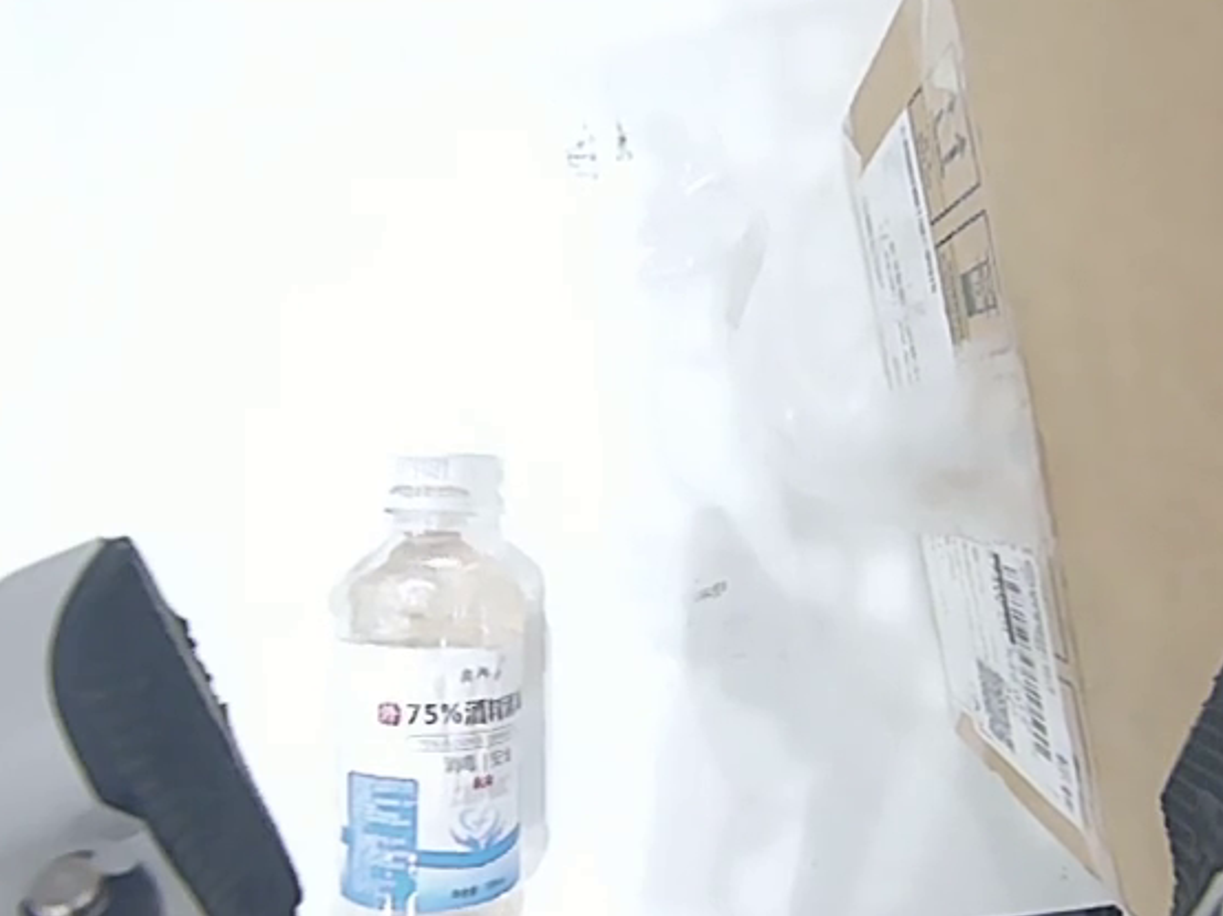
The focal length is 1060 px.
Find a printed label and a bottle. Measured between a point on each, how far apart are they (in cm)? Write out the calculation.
Printed label: pixel (431, 725), depth ≈ 34.8 cm
Bottle: pixel (431, 612), depth ≈ 35.0 cm
Difference across the image ≈ 3.7 cm
Depth difference = 35.0 - 34.8 = 0.2 cm
Distance = sqrt(difference across the image^2 + depth difference^2) = sqrt(3.7^2 + 0.2^2) = 3.7 cm
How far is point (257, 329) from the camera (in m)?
0.386
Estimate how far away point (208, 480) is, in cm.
39.2
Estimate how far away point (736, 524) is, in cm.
40.5
